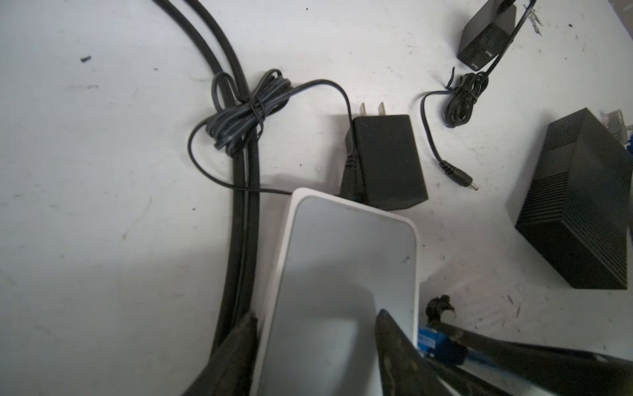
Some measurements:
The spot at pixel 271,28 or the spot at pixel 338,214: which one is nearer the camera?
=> spot at pixel 338,214
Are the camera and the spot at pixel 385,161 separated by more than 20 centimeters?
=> No.
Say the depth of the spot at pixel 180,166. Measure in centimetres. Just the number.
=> 11.5
